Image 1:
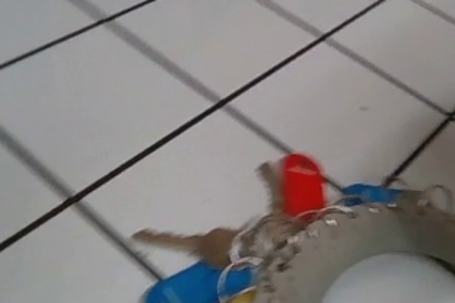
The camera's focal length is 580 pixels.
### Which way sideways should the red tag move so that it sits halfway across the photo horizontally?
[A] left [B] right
A

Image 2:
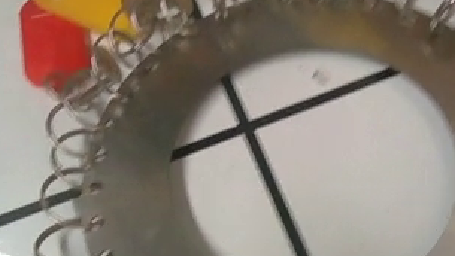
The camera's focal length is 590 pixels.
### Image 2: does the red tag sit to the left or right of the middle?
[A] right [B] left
B

